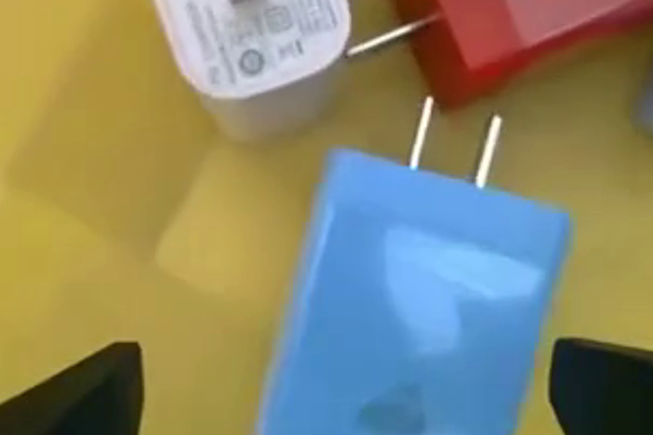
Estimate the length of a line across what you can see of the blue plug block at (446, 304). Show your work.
True size ≈ 4.2 cm
Edges: (303, 266), (542, 331)
Size in the image = √((542 − 303)² + (331 − 266)²) = 248 px
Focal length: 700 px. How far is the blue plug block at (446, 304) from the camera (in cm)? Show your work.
Distance = focal length × true size / size in the image = 700 × 4.2 / 248 = 11.9 cm
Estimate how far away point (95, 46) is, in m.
0.15
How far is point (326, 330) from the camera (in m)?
0.12
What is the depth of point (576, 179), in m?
0.15
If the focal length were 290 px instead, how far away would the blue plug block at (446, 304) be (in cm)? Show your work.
Distance = focal length × true size / size in the image = 290 × 4.2 / 248 = 4.9 cm
